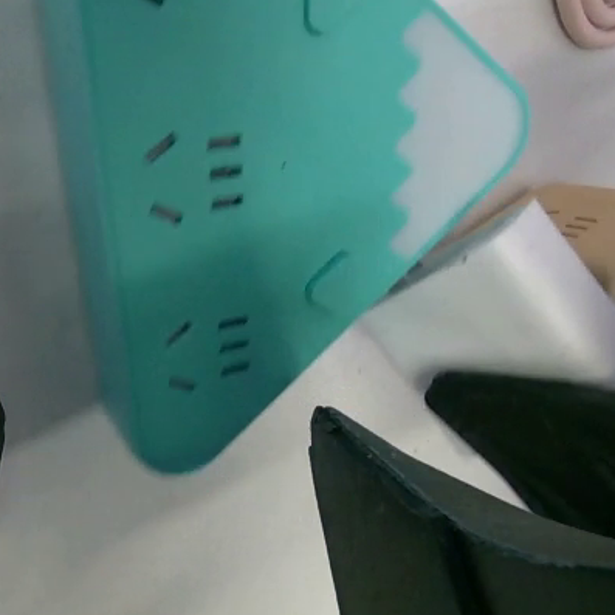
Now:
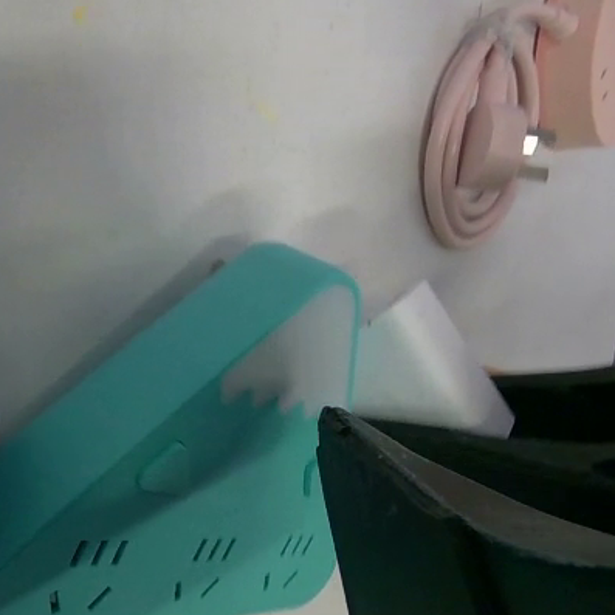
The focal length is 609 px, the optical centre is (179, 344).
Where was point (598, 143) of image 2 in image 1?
out of view
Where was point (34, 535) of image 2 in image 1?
moved
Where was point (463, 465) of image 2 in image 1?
moved
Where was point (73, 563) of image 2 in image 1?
moved
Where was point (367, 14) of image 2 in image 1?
out of view
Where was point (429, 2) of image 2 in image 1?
out of view
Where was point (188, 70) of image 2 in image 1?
out of view
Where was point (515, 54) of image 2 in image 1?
out of view
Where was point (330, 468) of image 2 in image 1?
on the gripper
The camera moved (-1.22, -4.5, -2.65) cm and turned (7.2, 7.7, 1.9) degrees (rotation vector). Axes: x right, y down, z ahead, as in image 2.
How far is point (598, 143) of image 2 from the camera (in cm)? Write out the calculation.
Match in image 1: out of view, so can't triangulate
Depth by eye ≈ 33.2 cm
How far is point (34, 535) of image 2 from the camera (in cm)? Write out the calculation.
Match in image 1: it moved, so can't triangulate
Depth by eye ≈ 13.4 cm
